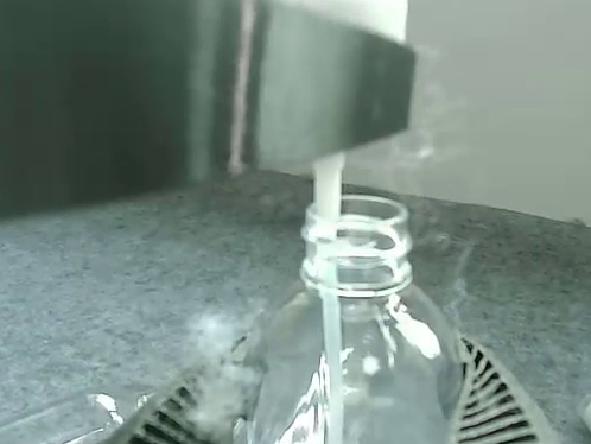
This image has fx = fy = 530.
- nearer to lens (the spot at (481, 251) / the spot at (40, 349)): spot at (40, 349)
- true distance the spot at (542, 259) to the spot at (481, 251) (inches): 1.7
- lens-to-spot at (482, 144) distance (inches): 17.4
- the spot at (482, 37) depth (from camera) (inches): 16.1
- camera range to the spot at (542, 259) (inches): 15.2
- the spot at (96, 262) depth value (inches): 16.3
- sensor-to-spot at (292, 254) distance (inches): 16.2
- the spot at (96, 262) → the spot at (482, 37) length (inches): 13.4
